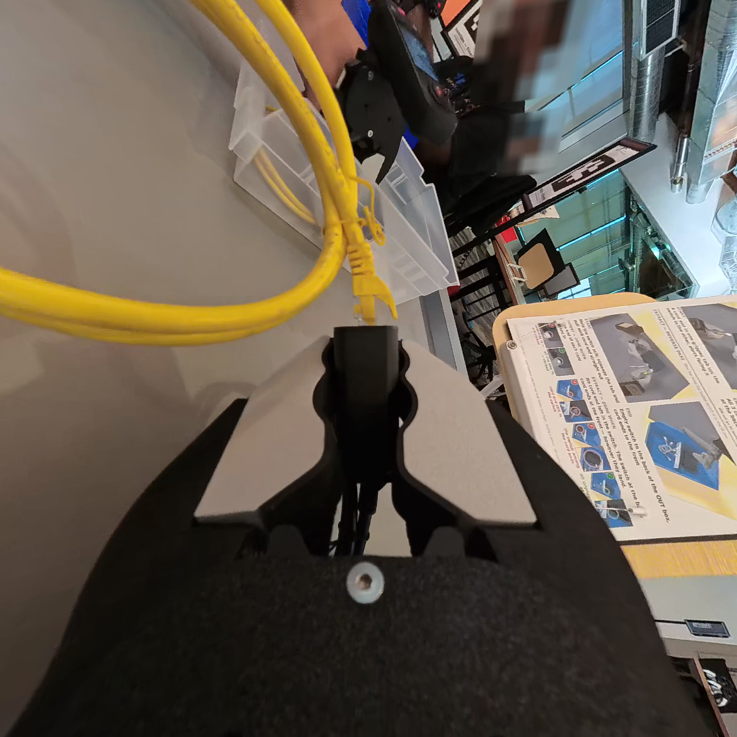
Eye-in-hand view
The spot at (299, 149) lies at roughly 10 inches from the camera.
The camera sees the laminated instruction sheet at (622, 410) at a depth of 15 inches.
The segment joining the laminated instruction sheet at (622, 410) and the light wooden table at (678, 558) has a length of 6 inches.
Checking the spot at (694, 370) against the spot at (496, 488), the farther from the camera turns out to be the spot at (694, 370).
